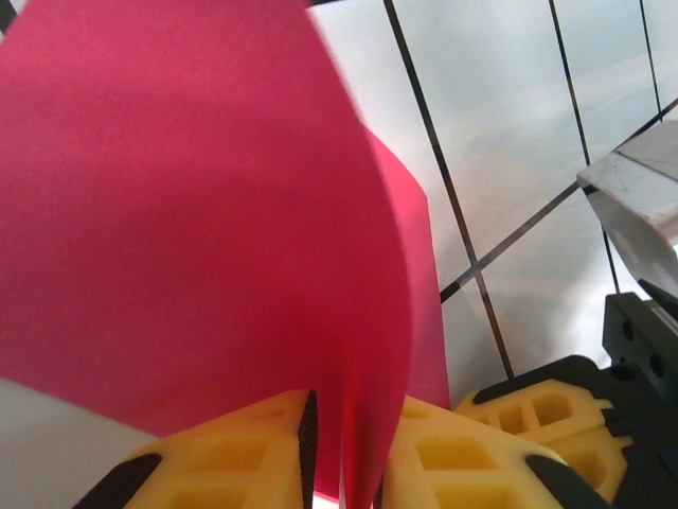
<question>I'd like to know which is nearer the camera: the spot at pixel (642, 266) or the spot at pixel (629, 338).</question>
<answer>The spot at pixel (642, 266)</answer>
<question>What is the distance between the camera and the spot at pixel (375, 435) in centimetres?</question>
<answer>About 6.8 cm</answer>
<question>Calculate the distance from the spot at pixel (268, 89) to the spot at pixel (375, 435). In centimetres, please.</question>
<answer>About 7.6 cm</answer>
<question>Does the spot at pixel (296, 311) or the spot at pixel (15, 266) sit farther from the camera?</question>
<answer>The spot at pixel (296, 311)</answer>
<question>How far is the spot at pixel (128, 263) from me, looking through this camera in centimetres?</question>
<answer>About 8.3 cm</answer>
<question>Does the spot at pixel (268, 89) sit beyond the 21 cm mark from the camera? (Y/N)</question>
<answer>N</answer>
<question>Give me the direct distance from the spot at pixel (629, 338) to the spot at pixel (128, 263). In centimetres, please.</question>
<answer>About 14.8 cm</answer>
